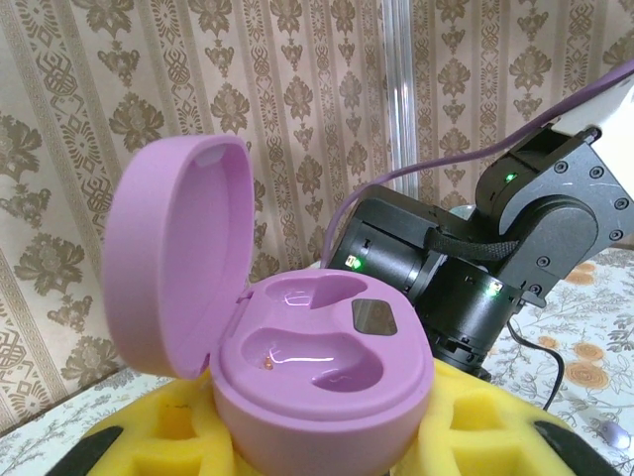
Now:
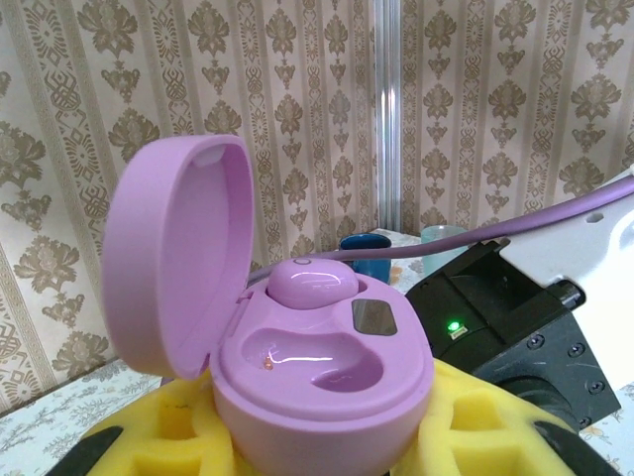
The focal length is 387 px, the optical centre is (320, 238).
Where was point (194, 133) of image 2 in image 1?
[200, 119]
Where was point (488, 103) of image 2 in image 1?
[510, 74]
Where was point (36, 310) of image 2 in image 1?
[40, 315]
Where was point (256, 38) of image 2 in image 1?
[260, 16]
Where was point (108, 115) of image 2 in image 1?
[107, 100]
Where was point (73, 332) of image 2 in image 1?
[82, 337]
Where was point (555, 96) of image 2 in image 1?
[584, 59]
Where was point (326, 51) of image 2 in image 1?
[333, 29]
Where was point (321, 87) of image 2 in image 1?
[330, 68]
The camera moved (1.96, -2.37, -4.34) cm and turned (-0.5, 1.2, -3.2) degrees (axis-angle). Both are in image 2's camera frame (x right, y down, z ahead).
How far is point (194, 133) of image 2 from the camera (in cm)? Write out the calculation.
Same point in image 1: (200, 119)
Lens distortion: small
Without the rotation = (200, 119) rotated by (0.5, -1.2, 3.2) degrees = (198, 108)
Disparity in y = 108 − 133 = -25 px
Pixels from centre = 108 − 238 = -130 px
Depth = (focal length × move down − pixels from centre × move ahead) / disparity = (387 × (-2.37) − (-130) × (-4.34)) / (-25) = (-917.19 − 564.2) / (-25) = -1481.39 / (-25) = 59.3 cm
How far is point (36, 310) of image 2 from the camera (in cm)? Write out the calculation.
Same point in image 1: (40, 315)
Lens distortion: small
Without the rotation = (40, 315) rotated by (0.5, -1.2, 3.2) degrees = (24, 296)
Disparity in y = 296 − 310 = -14 px
Pixels from centre = 296 − 238 = 58 px
Depth = (focal length × move down − pixels from centre × move ahead) / disparity = (387 × (-2.37) − 58 × (-4.34)) / (-14) = (-917.19 − (-251.72)) / (-14) = -665.47 / (-14) = 47.5 cm
